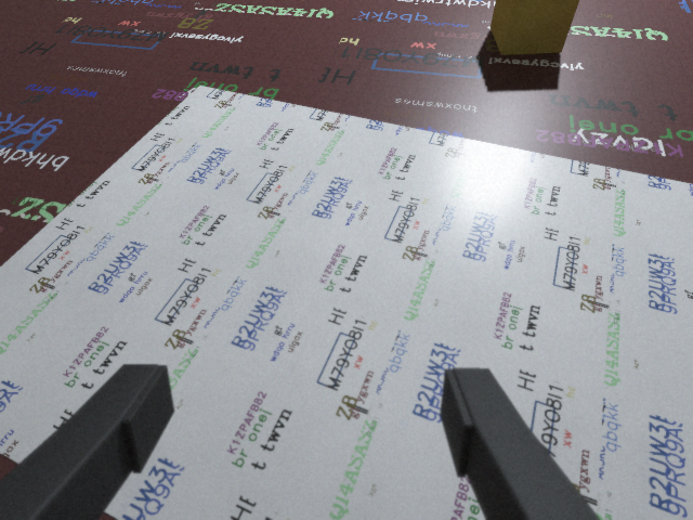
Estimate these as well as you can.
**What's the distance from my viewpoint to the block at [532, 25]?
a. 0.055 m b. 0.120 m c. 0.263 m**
c. 0.263 m

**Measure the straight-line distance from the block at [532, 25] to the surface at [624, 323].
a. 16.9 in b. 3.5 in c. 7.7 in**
c. 7.7 in

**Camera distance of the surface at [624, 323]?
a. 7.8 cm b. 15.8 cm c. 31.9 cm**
b. 15.8 cm

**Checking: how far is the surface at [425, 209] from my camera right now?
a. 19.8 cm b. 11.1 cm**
a. 19.8 cm

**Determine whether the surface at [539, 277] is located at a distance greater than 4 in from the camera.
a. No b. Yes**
b. Yes

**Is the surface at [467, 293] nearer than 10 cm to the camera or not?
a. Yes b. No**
b. No

